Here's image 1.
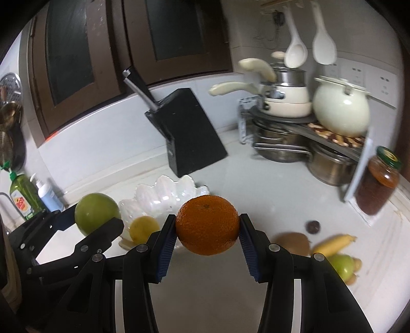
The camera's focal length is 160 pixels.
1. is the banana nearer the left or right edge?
right
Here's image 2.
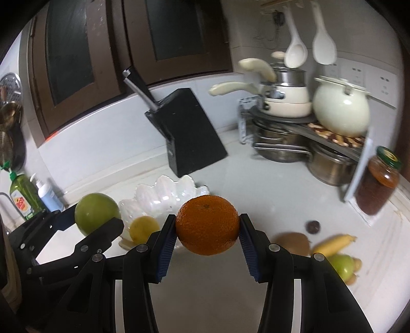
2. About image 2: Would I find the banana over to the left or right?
right
